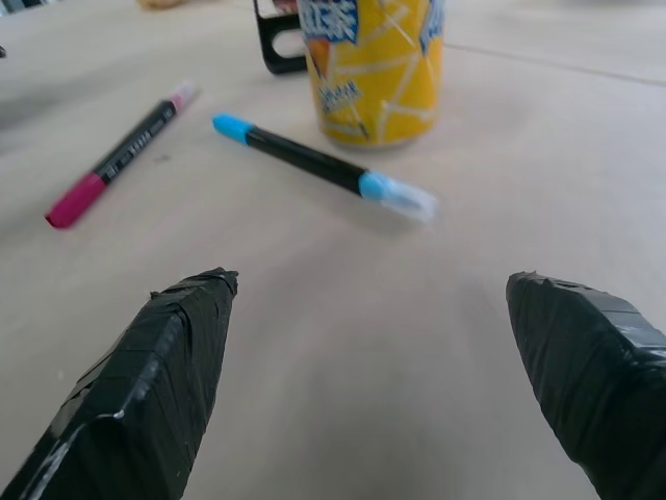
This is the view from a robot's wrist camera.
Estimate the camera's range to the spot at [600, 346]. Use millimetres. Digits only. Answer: 66
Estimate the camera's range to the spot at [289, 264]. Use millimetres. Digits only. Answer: 152
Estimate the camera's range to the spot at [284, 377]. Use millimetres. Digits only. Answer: 119
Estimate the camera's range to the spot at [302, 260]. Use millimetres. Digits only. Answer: 153
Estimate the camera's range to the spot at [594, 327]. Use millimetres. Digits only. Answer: 68
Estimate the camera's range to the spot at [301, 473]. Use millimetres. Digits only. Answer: 99
